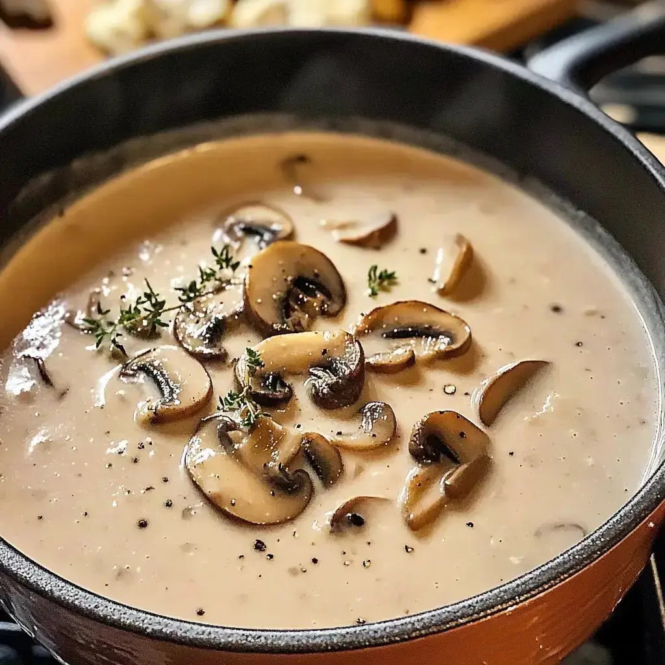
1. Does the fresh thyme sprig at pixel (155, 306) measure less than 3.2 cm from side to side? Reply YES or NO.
YES
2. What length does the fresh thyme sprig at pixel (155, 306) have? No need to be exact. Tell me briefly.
The estimated length of the fresh thyme sprig at pixel (155, 306) is 5 cm.
